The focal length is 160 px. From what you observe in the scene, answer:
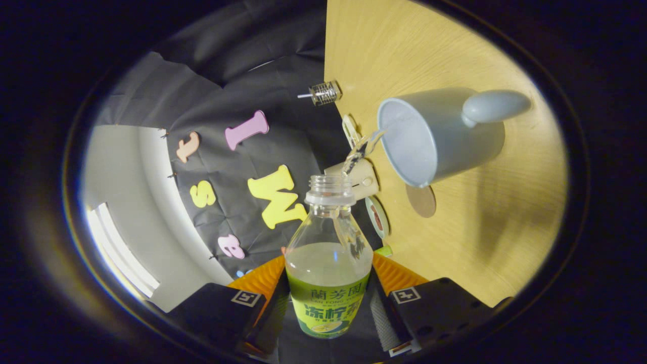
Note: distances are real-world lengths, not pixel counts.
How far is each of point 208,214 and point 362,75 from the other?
1.288 meters

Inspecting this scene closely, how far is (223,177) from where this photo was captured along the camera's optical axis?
86.5 cm

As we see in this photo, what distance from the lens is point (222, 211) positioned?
0.924 m

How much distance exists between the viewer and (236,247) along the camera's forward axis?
38.33 inches

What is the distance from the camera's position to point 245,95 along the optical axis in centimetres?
70.1

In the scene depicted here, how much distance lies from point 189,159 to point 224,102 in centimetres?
54.3

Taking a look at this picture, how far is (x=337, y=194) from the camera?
0.334 feet

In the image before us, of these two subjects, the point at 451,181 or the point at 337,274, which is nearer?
the point at 337,274

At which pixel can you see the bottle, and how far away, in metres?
(328,272), 0.085 metres

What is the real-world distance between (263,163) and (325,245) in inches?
32.71

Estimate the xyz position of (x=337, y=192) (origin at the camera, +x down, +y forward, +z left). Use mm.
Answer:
(5, 102, -6)

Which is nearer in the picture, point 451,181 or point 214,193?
point 451,181

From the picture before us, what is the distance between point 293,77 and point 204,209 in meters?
1.164

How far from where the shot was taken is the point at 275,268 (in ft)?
0.337

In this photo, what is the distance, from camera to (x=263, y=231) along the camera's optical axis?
943mm

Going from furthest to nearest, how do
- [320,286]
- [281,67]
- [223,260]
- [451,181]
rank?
[223,260] → [281,67] → [451,181] → [320,286]

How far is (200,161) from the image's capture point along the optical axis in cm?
85.0

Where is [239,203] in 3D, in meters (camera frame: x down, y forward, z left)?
(0.126, 0.903, 0.553)

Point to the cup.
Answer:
(435,133)
